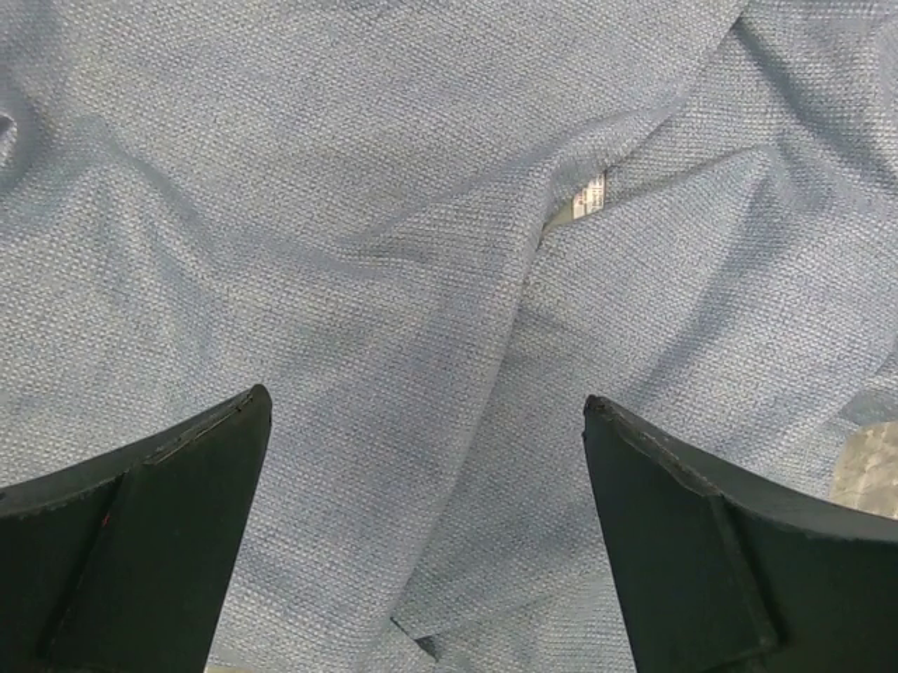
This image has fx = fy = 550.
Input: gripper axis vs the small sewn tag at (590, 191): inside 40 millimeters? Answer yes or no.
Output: no
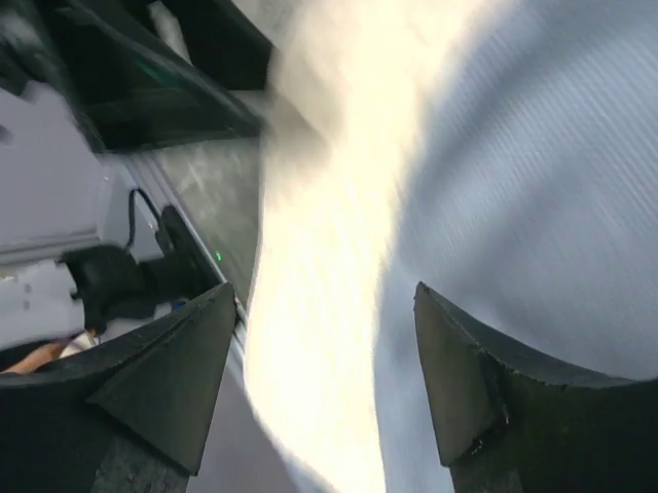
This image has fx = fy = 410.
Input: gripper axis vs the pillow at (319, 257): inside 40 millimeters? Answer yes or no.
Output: no
